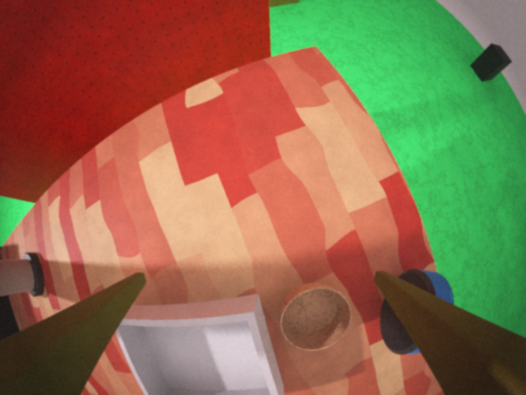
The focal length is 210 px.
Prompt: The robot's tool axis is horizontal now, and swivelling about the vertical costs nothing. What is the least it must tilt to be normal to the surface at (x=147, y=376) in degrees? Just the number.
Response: 0

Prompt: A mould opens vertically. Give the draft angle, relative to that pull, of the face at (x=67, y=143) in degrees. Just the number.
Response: 0

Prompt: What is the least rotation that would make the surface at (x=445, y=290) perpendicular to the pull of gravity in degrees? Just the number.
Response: 44

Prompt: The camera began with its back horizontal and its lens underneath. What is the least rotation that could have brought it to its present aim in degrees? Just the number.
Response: 10

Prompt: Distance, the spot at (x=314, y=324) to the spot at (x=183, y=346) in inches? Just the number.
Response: 6

